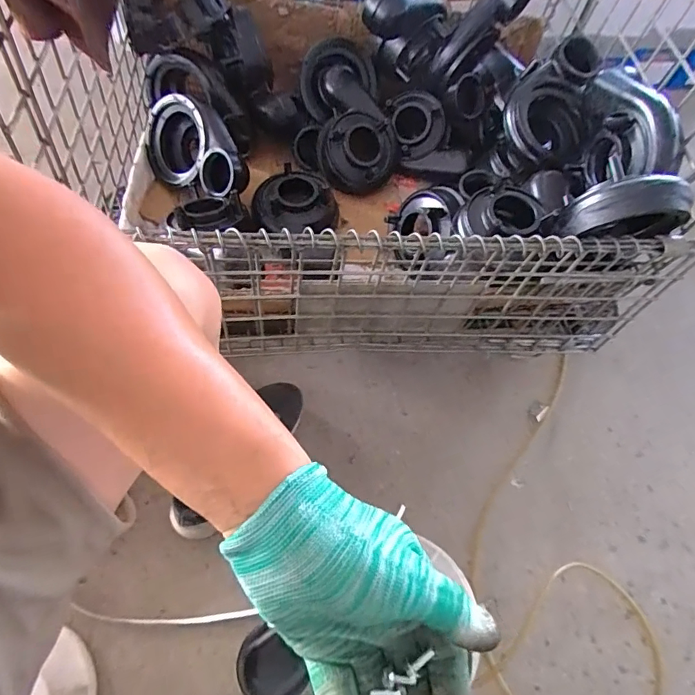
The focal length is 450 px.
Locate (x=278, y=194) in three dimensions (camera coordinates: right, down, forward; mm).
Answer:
(-111, -249, 733)

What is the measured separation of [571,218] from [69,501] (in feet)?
1.931

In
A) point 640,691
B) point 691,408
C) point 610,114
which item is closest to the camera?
point 610,114

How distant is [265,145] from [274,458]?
0.779 metres

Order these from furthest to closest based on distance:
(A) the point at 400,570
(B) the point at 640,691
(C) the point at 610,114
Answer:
1. (B) the point at 640,691
2. (C) the point at 610,114
3. (A) the point at 400,570

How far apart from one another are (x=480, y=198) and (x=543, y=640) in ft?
2.251

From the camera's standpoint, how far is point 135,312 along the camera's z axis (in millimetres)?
227

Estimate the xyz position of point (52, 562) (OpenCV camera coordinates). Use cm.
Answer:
(-23.7, 17.2, 36.2)

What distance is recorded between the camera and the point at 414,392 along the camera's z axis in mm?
862

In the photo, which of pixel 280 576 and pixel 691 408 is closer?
pixel 280 576

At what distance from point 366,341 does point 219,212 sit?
0.975ft

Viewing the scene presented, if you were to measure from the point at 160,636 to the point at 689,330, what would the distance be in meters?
1.139

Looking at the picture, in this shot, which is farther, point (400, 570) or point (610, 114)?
point (610, 114)

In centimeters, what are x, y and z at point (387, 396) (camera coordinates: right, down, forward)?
(7.4, 9.2, 84.4)

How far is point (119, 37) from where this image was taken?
0.705m

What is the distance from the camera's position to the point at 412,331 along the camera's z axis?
0.681m

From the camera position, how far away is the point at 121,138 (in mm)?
682

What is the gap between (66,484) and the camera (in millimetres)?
347

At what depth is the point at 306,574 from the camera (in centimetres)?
21.4

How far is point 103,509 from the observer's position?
0.376 m

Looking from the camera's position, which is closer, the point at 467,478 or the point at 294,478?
the point at 294,478

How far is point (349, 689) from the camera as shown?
0.237 metres

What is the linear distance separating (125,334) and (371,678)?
0.737ft
